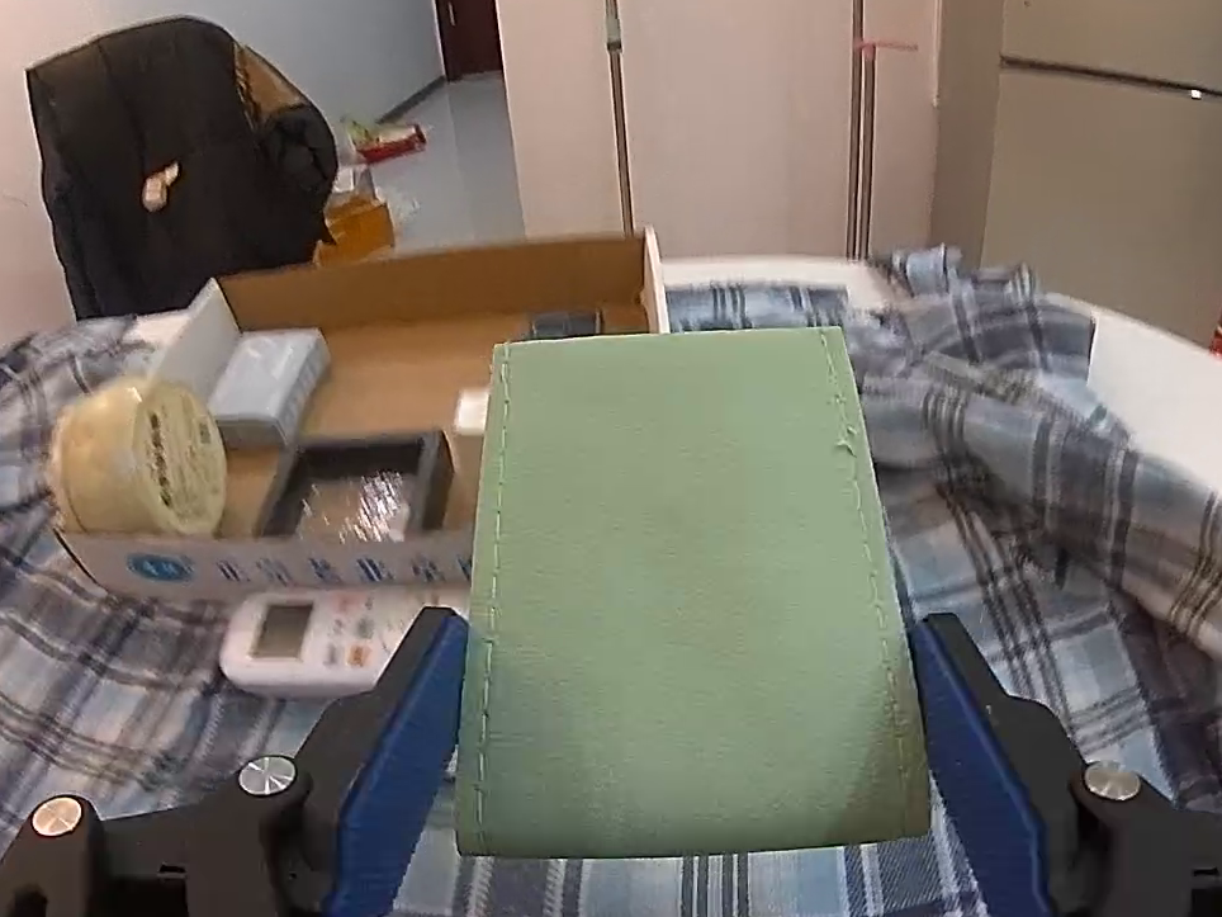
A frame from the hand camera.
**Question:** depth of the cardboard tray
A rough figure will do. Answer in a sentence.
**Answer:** From the viewpoint of this photo, the cardboard tray is 0.38 meters away.

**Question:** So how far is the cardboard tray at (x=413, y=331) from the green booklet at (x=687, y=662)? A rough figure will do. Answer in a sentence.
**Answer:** The distance separating the cardboard tray at (x=413, y=331) and the green booklet at (x=687, y=662) is roughly 0.31 meters.

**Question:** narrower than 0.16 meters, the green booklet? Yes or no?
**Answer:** yes

